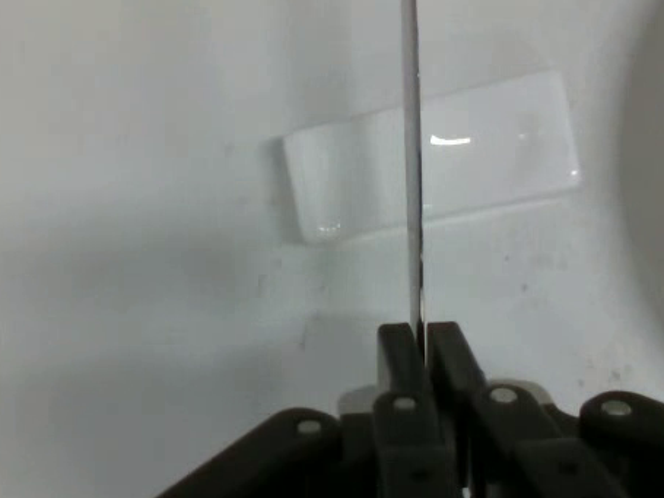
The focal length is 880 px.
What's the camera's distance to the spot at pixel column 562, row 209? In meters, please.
It's roughly 0.244 m from the lens.

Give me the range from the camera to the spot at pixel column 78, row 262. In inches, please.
The depth is 10.4 in.

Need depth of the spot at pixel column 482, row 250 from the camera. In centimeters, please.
Close to 24.7 cm.

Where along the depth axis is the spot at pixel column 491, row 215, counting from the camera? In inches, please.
Roughly 9.6 in from the viewpoint.

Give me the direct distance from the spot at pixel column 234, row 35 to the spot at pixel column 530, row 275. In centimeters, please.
That's roughly 10.8 cm.

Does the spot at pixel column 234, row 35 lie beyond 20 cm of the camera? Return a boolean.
True

